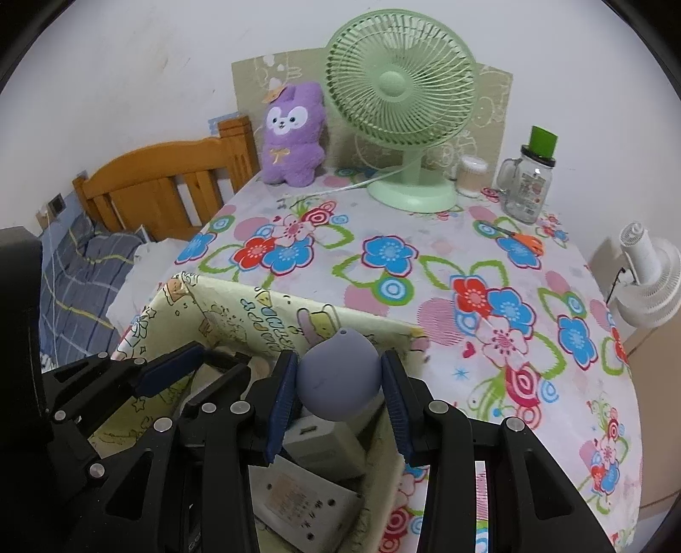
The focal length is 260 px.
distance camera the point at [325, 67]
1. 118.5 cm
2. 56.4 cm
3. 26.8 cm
3.
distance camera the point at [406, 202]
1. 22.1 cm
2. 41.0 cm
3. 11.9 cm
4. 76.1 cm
2.
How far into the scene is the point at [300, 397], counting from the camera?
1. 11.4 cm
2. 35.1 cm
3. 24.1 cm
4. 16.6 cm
1.
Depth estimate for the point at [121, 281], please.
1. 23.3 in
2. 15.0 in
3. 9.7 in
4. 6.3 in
1.
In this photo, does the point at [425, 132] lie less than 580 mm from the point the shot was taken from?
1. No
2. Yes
2.
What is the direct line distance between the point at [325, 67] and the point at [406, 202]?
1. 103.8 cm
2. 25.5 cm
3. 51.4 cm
2.
